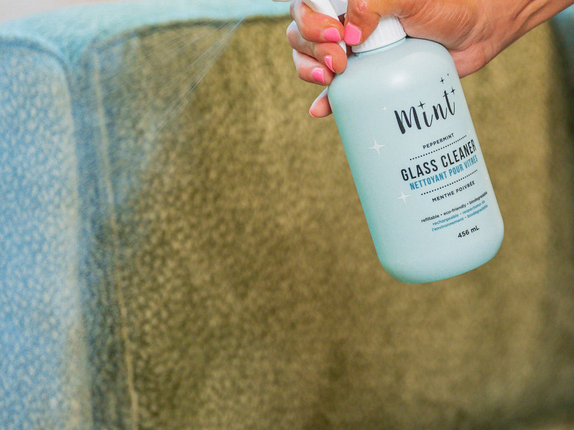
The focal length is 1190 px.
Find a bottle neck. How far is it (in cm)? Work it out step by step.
Position in the image: (382, 35)
Edges: (354, 52), (400, 23)
Span in the image = sqrt((400 - 354)**2 + (52 - 23)**2) = 54 px
Actual span ~ 3.4 cm
Distance from the camera = focal length * actual span / span in the image = 1190 * 3.4 / 54 = 74.9 cm
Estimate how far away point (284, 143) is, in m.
0.944
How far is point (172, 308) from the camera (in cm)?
88.7
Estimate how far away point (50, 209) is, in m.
0.863
